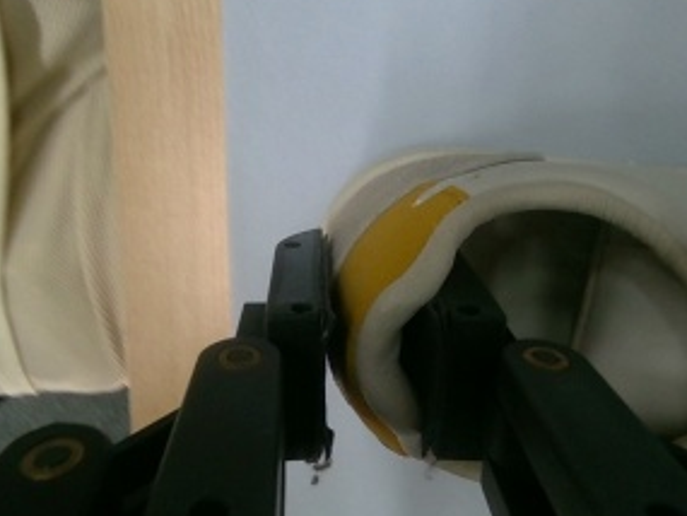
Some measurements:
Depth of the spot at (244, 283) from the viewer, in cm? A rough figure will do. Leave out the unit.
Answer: 15
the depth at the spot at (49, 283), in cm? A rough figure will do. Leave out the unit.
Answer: 22
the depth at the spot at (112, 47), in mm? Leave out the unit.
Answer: 158
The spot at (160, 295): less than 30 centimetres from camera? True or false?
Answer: true
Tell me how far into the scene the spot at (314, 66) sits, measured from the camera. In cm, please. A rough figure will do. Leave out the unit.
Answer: 13
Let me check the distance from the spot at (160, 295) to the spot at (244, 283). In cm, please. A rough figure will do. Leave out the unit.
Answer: 4
